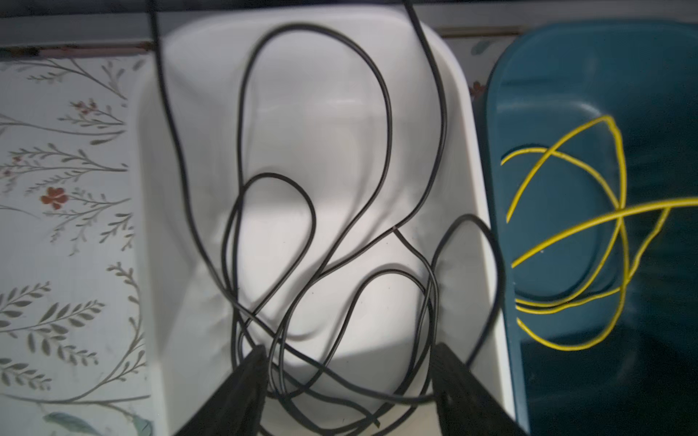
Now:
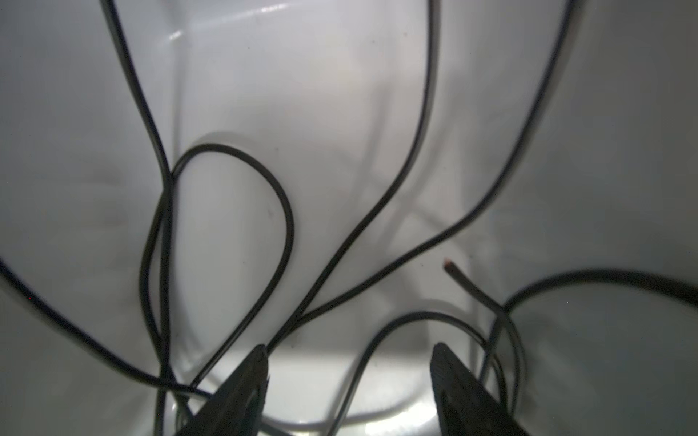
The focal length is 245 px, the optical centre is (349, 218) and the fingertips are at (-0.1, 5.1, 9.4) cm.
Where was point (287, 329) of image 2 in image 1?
[312, 281]
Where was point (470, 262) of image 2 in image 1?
[414, 240]
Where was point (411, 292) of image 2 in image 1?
[382, 259]
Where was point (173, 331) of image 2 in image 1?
[239, 285]
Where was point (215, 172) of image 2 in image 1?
[269, 187]
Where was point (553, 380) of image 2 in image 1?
[451, 295]
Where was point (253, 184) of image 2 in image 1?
[291, 195]
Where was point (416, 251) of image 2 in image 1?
[386, 233]
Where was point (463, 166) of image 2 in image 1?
[411, 186]
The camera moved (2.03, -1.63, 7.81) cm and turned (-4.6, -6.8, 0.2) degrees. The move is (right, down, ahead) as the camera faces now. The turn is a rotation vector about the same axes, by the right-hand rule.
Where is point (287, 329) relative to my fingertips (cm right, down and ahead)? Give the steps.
In image 1: (312, 281)
Lens distortion: small
Corrected for the turn = (312, 281) rotated by (4.6, 6.8, -0.2) degrees = (342, 260)
Disparity in y = 260 − 329 = -69 px
Pixels from centre = 260 − 218 = 42 px
Depth = (focal length × move down − pixels from centre × move ahead) ÷ disparity = (245 × (-1.63) − 42 × 7.81) ÷ (-69) = (-399.35 − 328.02) ÷ (-69) = -727.37 ÷ (-69) = 10.5 cm
Right of the camera ≈ -2.6 cm
Down from the camera ≈ 4.5 cm
From the fingertips = (right, down, depth) − fingertips = (-2.6, 4.5, 10.5) − (-0.1, 5.1, 9.4) = (-2.5, -0.6, 1.1) cm
Between the fingers? maybe
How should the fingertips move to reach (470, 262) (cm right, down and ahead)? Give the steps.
In image 1: (414, 240)
Lens distortion: small
Corrected for the turn = (414, 240) rotated by (4.6, 6.8, -0.2) degrees = (446, 220)
Disparity in y = 220 − 262 = -42 px
Pixels from centre = 220 − 218 = 2 px
Depth = (focal length × move down − pixels from centre × move ahead) ÷ disparity = (245 × (-1.63) − 2 × 7.81) ÷ (-42) = (-399.35 − 15.62) ÷ (-42) = -414.97 ÷ (-42) = 9.9 cm
Right of the camera = (x − centre x) × depth ÷ focal length = (470 − 349) × 9.9 ÷ 245 = 4.9 cm
Down from the camera = (y − centre y) × depth ÷ focal length = (262 − 218) × 9.9 ÷ 245 = 1.8 cm
From the fingertips = (right, down, depth) − fingertips = (4.9, 1.8, 9.9) − (-0.1, 5.1, 9.4) = (5.0, -3.3, 0.5) cm
Between the fingers? no
